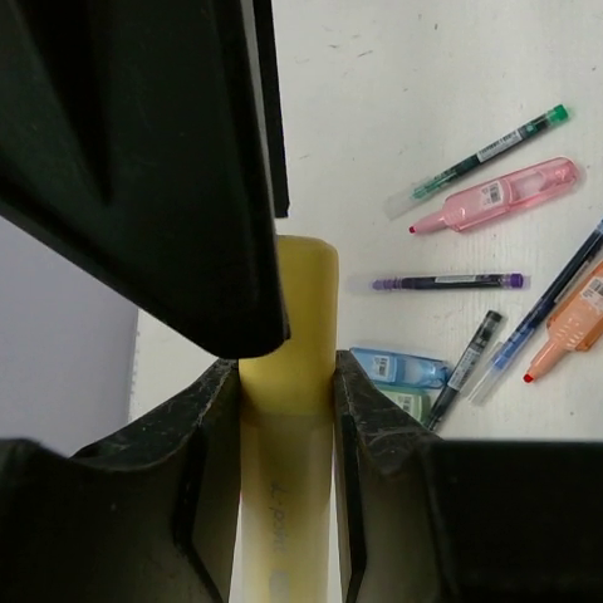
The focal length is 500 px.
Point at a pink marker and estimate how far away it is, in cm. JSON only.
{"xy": [521, 189], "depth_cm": 31.5}
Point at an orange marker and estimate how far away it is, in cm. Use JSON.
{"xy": [591, 308], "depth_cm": 27.7}
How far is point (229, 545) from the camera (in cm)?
10.4
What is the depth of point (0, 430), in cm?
54.7
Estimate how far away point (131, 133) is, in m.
0.065
